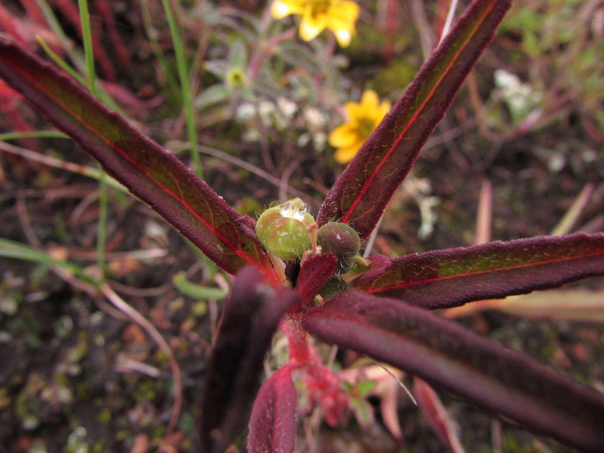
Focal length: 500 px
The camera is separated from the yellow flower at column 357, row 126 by 7cm.
